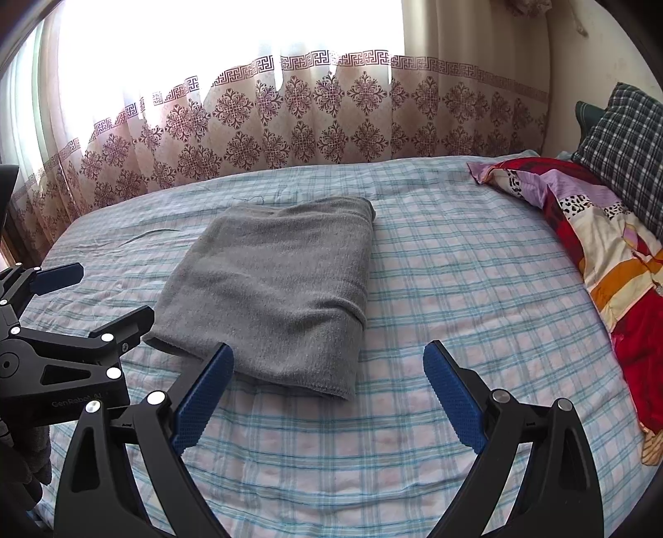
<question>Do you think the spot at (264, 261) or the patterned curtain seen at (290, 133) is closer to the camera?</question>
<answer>the spot at (264, 261)</answer>
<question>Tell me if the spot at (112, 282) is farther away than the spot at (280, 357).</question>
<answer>yes</answer>
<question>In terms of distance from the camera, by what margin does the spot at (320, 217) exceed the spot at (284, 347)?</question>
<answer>roughly 10.9 cm</answer>
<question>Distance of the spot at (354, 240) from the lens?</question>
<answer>roughly 28.5 cm</answer>
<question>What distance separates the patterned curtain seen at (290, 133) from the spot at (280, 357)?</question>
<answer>roughly 73.3 cm</answer>
